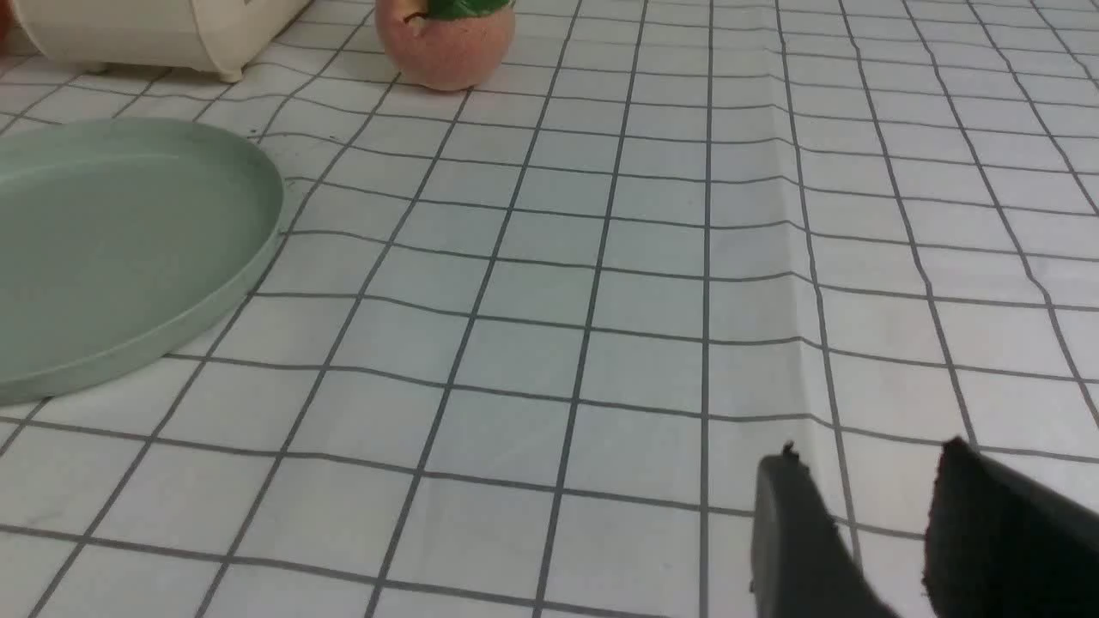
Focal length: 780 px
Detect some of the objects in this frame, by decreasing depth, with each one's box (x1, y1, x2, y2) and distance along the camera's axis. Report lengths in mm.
- peach: [375, 0, 515, 91], 432 mm
- green plate: [0, 118, 283, 404], 349 mm

